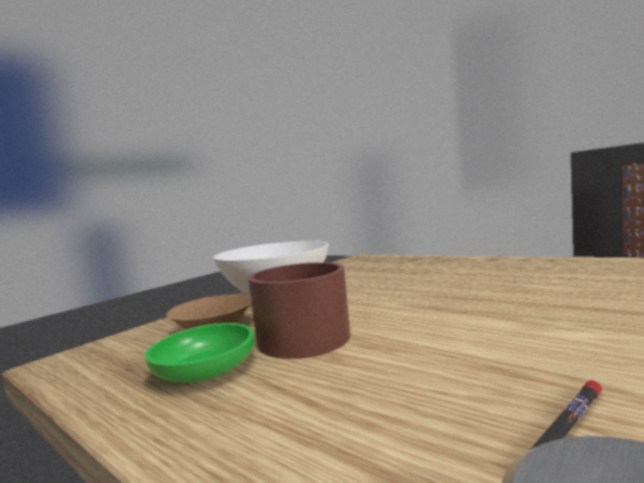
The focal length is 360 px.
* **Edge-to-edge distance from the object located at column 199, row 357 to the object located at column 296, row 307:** 6 mm
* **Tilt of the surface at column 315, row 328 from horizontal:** 90 deg
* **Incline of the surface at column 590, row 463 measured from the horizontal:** 0 deg
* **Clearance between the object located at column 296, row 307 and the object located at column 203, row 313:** 24 mm
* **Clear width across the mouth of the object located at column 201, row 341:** 79 mm
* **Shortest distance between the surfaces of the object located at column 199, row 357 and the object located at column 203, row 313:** 15 mm
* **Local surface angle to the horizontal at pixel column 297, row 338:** 90 deg
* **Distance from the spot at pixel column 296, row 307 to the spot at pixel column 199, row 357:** 99 mm
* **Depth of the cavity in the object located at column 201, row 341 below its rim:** 19 mm
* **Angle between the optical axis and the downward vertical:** 84 deg
